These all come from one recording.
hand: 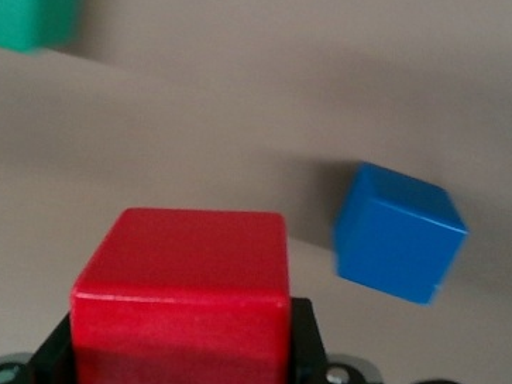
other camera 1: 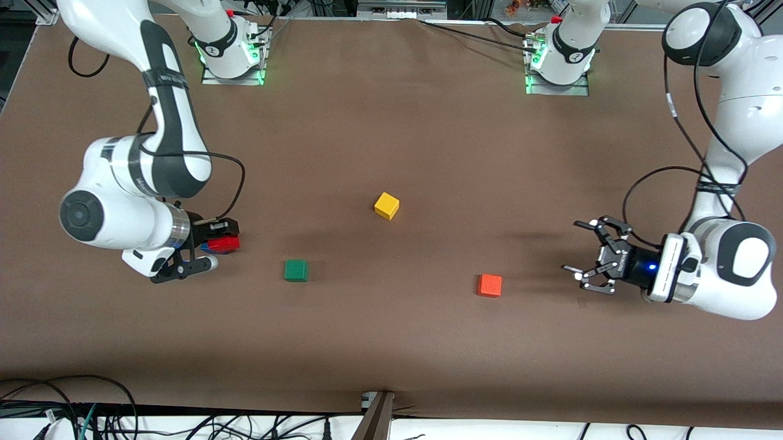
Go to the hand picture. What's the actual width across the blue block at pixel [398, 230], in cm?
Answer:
6.6 cm
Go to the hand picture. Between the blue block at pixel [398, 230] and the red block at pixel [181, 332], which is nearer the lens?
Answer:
the red block
